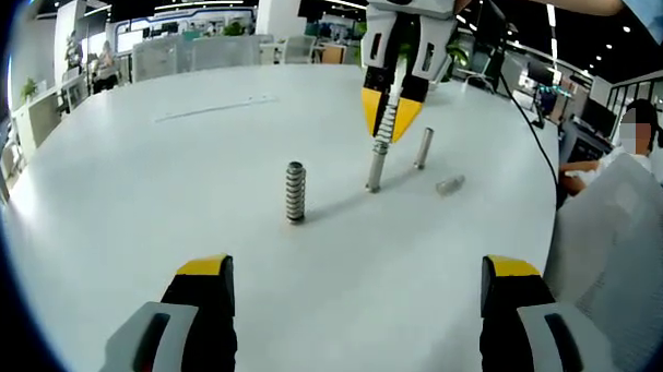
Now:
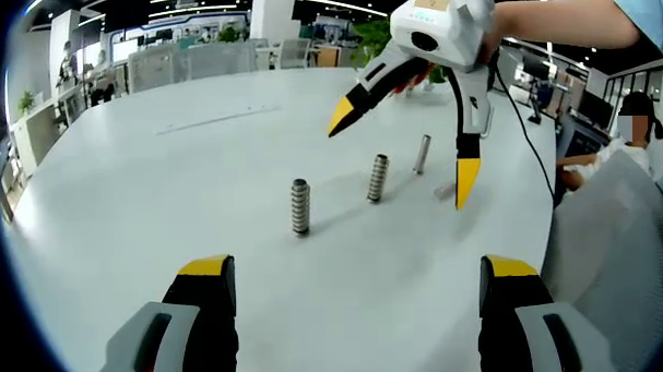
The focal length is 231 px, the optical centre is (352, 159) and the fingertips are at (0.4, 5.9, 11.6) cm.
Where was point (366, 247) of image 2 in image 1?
[364, 238]
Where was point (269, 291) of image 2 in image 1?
[264, 283]
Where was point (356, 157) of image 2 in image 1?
[357, 149]
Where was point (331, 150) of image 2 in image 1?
[332, 140]
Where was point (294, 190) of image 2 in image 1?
[289, 173]
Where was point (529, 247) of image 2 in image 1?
[531, 248]
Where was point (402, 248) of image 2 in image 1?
[401, 240]
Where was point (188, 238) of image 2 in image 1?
[183, 226]
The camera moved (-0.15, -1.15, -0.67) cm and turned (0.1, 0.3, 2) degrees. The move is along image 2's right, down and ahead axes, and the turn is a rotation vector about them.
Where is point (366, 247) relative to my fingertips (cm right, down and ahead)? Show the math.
In image 1: (364, 238)
Lens distortion: small
With the camera's turn undone = (364, 238) rotated by (-0.1, -0.3, -2) degrees = (366, 238)
Shift in y = 238 - 247 = -9 px, too small to triangulate
Estimated depth ~ 20.5 cm
Right of the camera ~ 1.3 cm
Down from the camera ~ 8.2 cm
From the fingertips = (right, down, depth) - fingertips = (1.3, 8.2, 20.5) - (0.4, 5.9, 11.6) = (0.9, 2.3, 8.9) cm
Between the fingers? no
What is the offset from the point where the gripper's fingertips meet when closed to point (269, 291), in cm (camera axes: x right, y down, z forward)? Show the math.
In image 1: (264, 283)
Lens distortion: too large to triangulate
Estimated depth ~ 15.0 cm
Right of the camera ~ -6.5 cm
Down from the camera ~ 10.3 cm
From the fingertips = (right, down, depth) - fingertips = (-6.5, 10.3, 15.0) - (0.4, 5.9, 11.6) = (-6.9, 4.4, 3.4) cm
Between the fingers? no
